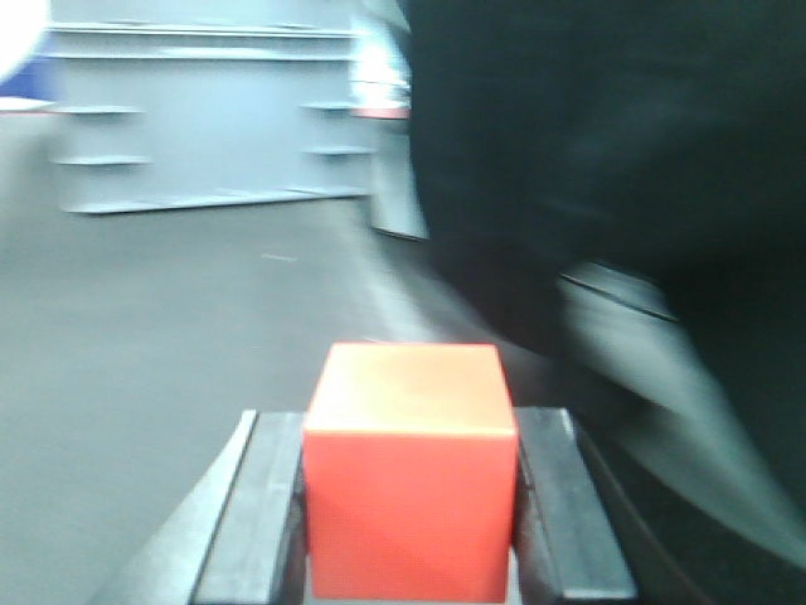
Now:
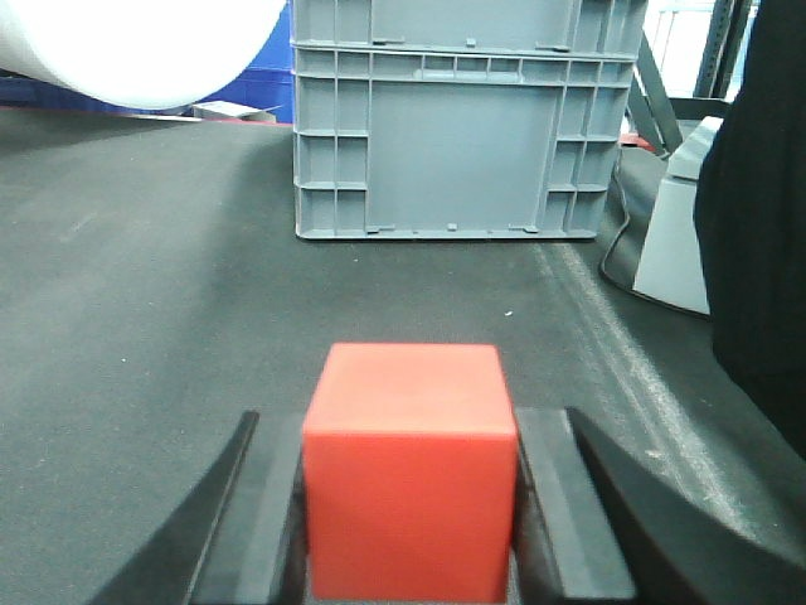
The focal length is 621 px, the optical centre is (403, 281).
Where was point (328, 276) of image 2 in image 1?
[111, 250]
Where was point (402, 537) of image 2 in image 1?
moved
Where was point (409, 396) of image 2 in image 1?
moved
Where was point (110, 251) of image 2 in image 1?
out of view
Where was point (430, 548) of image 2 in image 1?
moved
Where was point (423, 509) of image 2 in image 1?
moved
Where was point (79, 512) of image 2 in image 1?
out of view
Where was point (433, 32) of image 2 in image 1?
[187, 17]
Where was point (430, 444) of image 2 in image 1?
moved
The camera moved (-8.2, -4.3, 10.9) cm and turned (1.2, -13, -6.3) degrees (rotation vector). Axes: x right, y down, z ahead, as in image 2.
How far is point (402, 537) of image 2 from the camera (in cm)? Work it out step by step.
Same point in image 1: it moved, so can't triangulate
Estimated depth ≈ 9.8 cm
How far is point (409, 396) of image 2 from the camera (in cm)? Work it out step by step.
Same point in image 1: it moved, so can't triangulate
Estimated depth ≈ 10.2 cm
